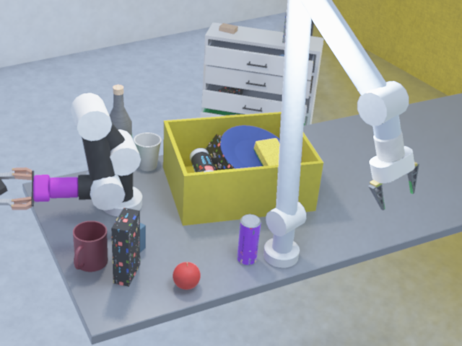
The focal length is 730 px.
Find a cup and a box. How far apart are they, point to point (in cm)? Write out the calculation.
Cup: pixel (148, 150), depth ≈ 220.6 cm
Box: pixel (125, 246), depth ≈ 175.5 cm
Difference in the image plane ≈ 24.7 cm
Depth difference = 220.6 − 175.5 = 45.1 cm
Total distance = √(difference in the image plane² + depth difference²) = √(24.7² + 45.1²) = 51.4 cm
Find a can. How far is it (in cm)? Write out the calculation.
Location: (248, 239)
Edge pixels: (239, 238), (258, 241)
Apparent span = √((258 − 239)² + (241 − 238)²) = 19 px
Real span ≈ 5.0 cm
Distance from the camera = focal length × real span ÷ apparent span = 730 × 5.0 ÷ 19 = 192.1 cm
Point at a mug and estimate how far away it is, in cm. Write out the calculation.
Location: (90, 250)
Edge pixels: (89, 220), (91, 271)
Apparent span = √((91 − 89)² + (271 − 220)²) = 51 px
Real span ≈ 12.9 cm
Distance from the camera = focal length × real span ÷ apparent span = 730 × 12.9 ÷ 51 = 184.6 cm
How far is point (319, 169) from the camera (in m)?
2.060
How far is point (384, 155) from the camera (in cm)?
151.2
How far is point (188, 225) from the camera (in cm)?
204.9
